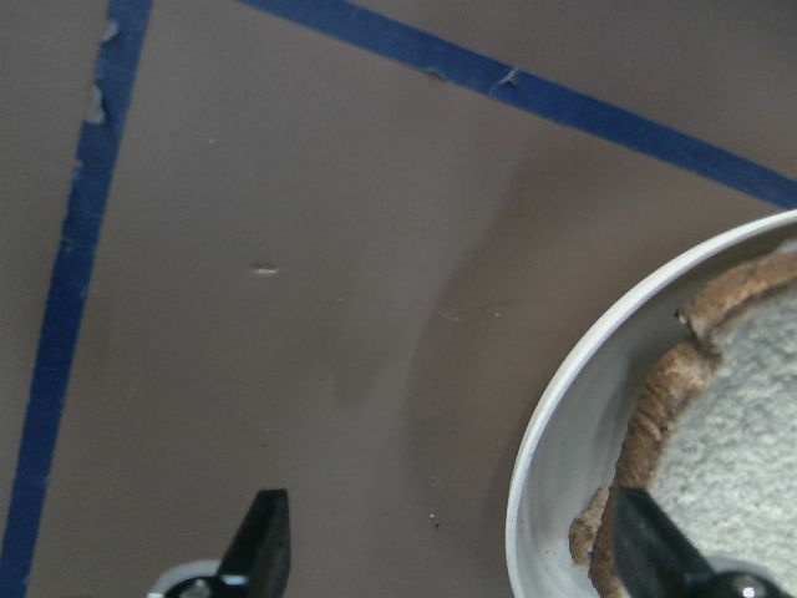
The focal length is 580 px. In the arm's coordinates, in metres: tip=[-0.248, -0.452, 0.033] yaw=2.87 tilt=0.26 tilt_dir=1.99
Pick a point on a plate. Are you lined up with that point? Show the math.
Plate: at (568, 454)
Spot straight below the gripper: (418, 432)
Offset right in the image ≈ 0.055 m
Offset up in the image ≈ -0.015 m
Image right, in the arm's axes = (cos(yaw), sin(yaw)) = (cos(2.87), sin(2.87)) = (-0.963, 0.268)
Image up, in the arm's axes = (-sin(yaw), cos(yaw)) = (-0.268, -0.963)
Move = offset right × image right + offset up × image up = 0.055 × (-0.963, 0.268) + (-0.015) × (-0.268, -0.963) = (-0.049, 0.029) m
New position = tip + move = (-0.248, -0.452) + (-0.049, 0.029) = (-0.297, -0.423) m
Distance to move = √((-0.049)² + 0.029²) = 0.057 m
Lined up (within 0.02 m)? 0.057 ≥ 0.02, so no
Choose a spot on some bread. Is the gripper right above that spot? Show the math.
Bread: at (710, 445)
Spot straight below the gripper: (418, 432)
Offset right in the image ≈ 0.082 m
Offset up in the image ≈ 0.007 m, ignoring height (the point only appears below the landing spot because of the viewpoint)
Image right, in the arm's axes = (cos(yaw), sin(yaw)) = (cos(2.87), sin(2.87)) = (-0.963, 0.268)
Image up, in the arm's axes = (-sin(yaw), cos(yaw)) = (-0.268, -0.963)
Move = offset right × image right + offset up × image up = 0.082 × (-0.963, 0.268) + 0.007 × (-0.268, -0.963) = (-0.081, 0.015) m
New position = tip + move = (-0.248, -0.452) + (-0.081, 0.015) = (-0.329, -0.437) m
Distance to move = √((-0.081)² + 0.015²) = 0.082 m
Lined up (within 0.02 m)? 0.082 ≥ 0.02, so no
